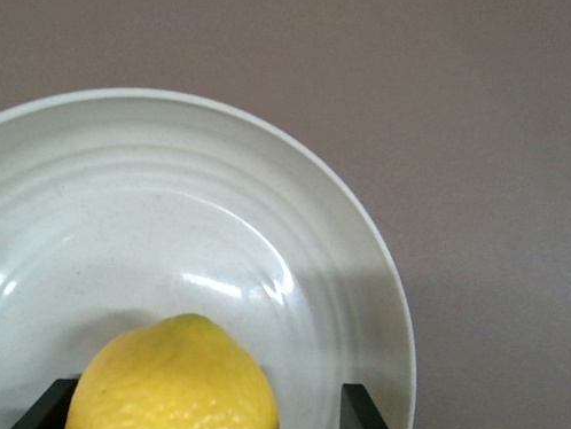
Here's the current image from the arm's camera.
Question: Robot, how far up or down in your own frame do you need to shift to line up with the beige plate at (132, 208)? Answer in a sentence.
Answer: You need 0.073 m up.

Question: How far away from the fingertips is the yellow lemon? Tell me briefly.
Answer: 0.059 m away.

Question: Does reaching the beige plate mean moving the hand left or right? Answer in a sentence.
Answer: I'd say left.

